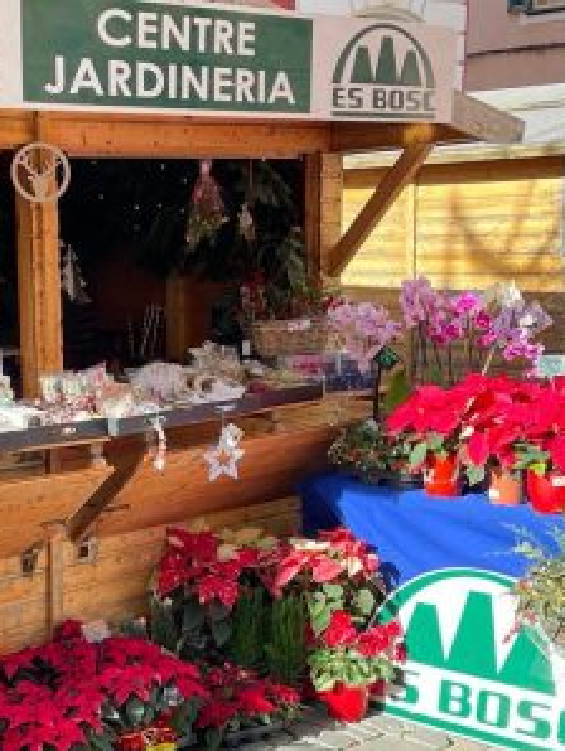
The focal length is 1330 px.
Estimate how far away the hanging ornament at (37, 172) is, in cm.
577.0
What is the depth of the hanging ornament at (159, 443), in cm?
575.4
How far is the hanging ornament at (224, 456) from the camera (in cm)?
611.3
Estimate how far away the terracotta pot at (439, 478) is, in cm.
614.8
